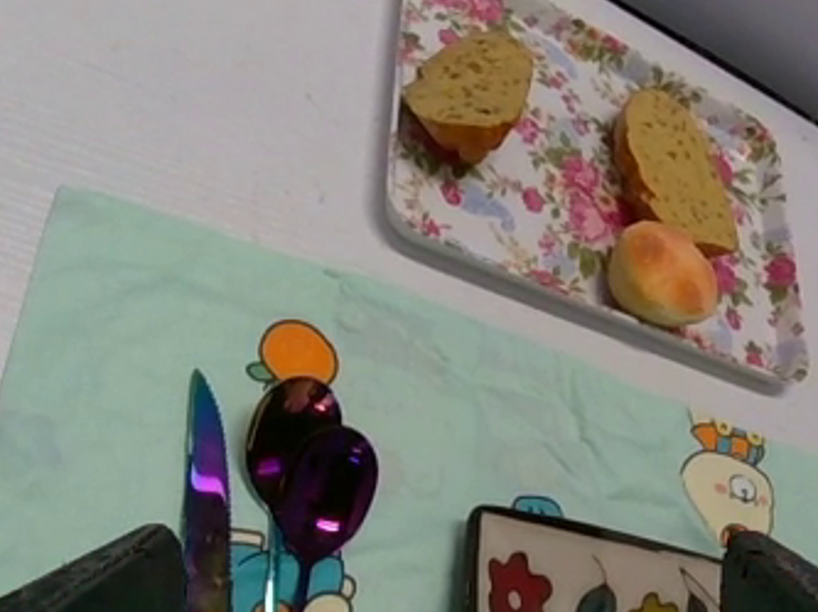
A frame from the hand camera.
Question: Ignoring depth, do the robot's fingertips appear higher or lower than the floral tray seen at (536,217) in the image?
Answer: lower

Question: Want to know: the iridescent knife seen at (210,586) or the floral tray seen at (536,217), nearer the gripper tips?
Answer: the iridescent knife

